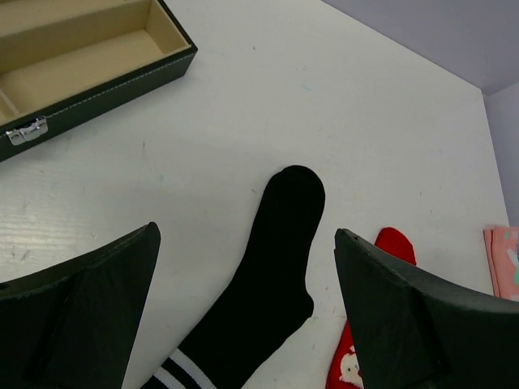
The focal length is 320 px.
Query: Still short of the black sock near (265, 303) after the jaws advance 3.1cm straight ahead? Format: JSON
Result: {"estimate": true}
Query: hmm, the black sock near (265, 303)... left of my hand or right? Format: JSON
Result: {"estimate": "right"}
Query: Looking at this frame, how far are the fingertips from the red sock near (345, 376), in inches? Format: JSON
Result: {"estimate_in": 11.8}
